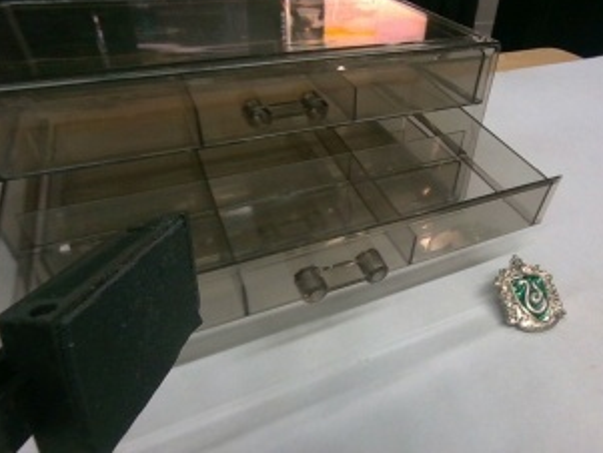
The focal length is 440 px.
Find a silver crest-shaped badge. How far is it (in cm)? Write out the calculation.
Location: (529, 297)
Endpoints: (515, 256), (539, 329)
Apparent size = √((539 - 515)² + (329 - 256)²) = 77 px
True size ≈ 3.7 cm
Depth = focal length · true size / apparent size = 440 · 3.7 / 77 = 21.1 cm
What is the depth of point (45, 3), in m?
0.233
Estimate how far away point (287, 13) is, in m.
0.270
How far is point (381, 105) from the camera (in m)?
0.215
